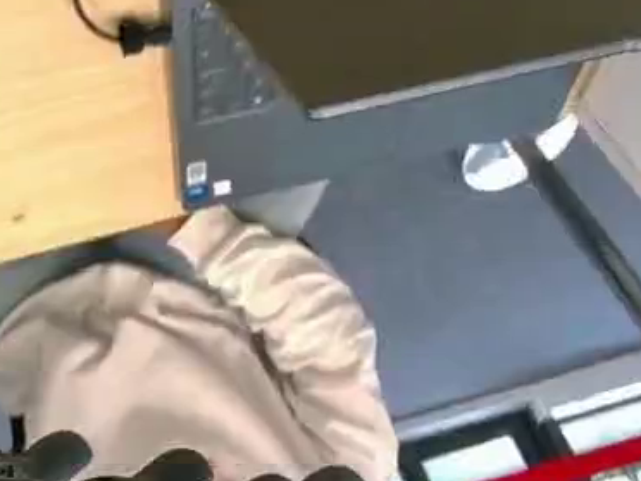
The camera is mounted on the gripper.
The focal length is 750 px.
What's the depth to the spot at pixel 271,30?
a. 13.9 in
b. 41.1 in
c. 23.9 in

a

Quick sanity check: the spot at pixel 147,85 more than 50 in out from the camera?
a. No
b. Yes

a

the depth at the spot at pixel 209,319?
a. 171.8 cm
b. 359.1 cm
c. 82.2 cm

c

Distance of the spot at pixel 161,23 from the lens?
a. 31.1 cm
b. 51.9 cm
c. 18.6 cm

b

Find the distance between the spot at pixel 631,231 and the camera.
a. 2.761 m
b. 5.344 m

a

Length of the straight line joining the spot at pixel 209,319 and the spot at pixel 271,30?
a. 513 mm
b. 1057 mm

a

